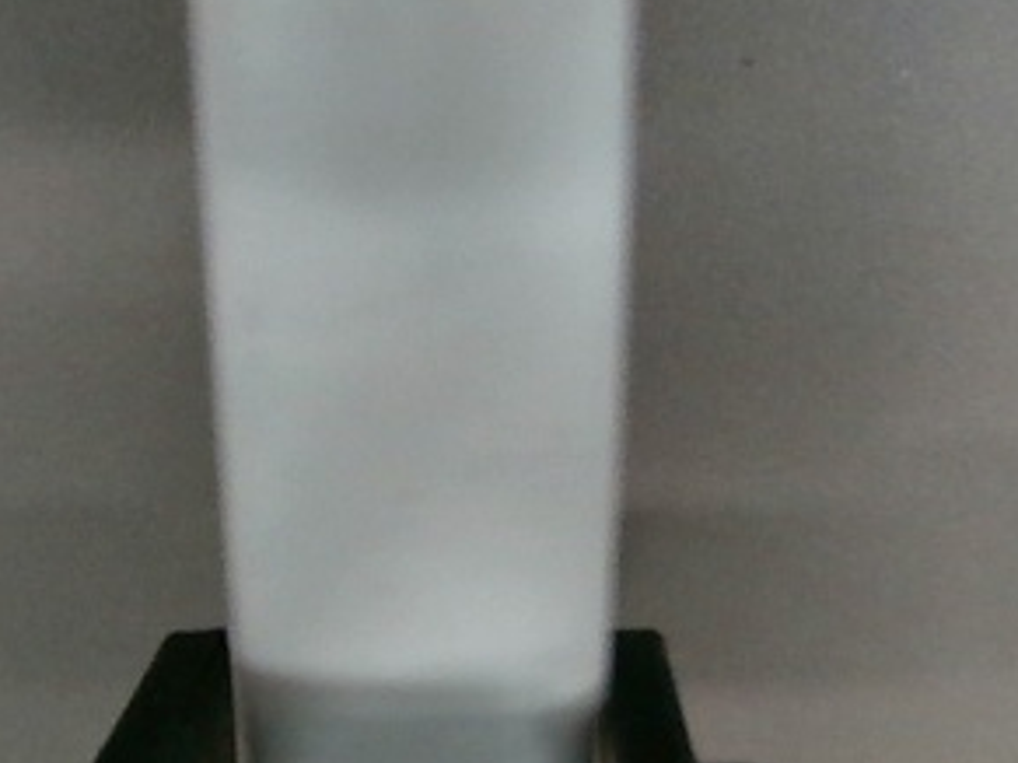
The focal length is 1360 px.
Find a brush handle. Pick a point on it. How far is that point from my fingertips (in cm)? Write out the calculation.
Where the fingertips would meet: pixel (412, 701), depth ≈ 16.4 cm
Brush handle: pixel (411, 64), depth ≈ 11.2 cm
Ahead = object depth − fingertip depth = 11.2 − 16.4 = -5.2 cm
Right of the fingertips ≈ 0.3 cm
Down from the fingertips ≈ -7.2 cm
Straight-line distance = √(ahead² + right² + down²) = √((-5.2)² + 0.3² + (-7.2)²) = 8.9 cm
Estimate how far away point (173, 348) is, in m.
0.174
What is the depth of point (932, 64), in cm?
16.0
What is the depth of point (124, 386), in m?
0.176
